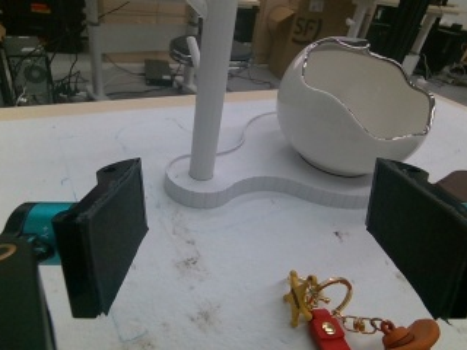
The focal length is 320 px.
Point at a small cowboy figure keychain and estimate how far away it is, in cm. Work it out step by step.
Pixel: (324, 336)
Edges: (291, 307), (438, 329)
Size in the image = sqrt((438 - 291)**2 + (329 - 307)**2) = 149 px
Actual size ~ 7.8 cm
Distance from the camera = focal length * actual size / size in the image = 320 * 7.8 / 149 = 16.8 cm
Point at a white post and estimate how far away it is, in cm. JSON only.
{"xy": [219, 21], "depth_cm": 19.5}
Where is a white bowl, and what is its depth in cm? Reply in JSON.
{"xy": [383, 108], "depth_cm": 32.3}
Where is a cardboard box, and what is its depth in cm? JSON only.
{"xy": [311, 24], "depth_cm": 242.9}
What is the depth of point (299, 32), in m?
2.462
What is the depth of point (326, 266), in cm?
22.0
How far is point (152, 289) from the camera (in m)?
0.184
